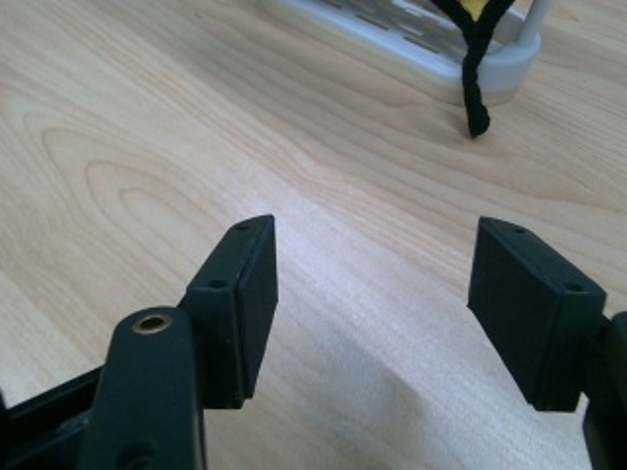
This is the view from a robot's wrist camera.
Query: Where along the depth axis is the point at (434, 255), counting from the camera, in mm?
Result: Around 156 millimetres.
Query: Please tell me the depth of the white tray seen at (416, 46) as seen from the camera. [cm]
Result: 21.5 centimetres from the camera.
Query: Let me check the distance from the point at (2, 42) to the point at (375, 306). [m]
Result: Roughly 0.231 metres.
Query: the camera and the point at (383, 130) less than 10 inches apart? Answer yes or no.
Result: yes
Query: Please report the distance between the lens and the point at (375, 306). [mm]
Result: 143 millimetres or so.
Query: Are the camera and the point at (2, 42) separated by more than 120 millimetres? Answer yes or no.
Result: yes
